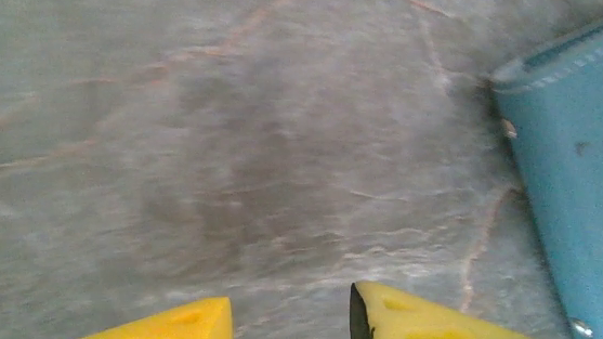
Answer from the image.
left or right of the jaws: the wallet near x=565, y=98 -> right
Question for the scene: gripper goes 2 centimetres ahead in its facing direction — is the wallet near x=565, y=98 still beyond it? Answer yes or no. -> Yes.
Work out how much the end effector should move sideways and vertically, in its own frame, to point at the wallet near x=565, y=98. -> Right by 7.2 centimetres / up by 3.5 centimetres.
